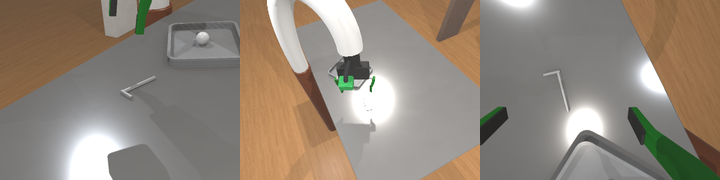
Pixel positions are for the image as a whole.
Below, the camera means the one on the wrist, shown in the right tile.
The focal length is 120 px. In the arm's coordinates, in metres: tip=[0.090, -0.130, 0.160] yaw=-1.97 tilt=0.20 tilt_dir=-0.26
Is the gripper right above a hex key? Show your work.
Hex key: pixel (561, 85)
Going straight down, the gripper lands at: (579, 88)
Error right in the image ≈ -0.029 m
Error up in the image ≈ 0.005 m
Image right, in the arm's axes = (cos(yaw), sin(yaw)) = (cos(-1.97), sin(-1.97)) = (-0.389, -0.921)
Image up, in the arm's axes = (-sin(yaw), cos(yaw)) = (0.921, -0.389)
Move = error right * image right + error up * image up = -0.029 * (-0.389, -0.921) + 0.005 * (0.921, -0.389) = (0.016, 0.025) m
Target = tip + move = (0.090, -0.130) + (0.016, 0.025) = (0.106, -0.105) m
Length of the move = sqrt(0.016^2 + 0.025^2) = 0.030 m
Lined up (within 0.02 m)? 0.030 >= 0.02, so no
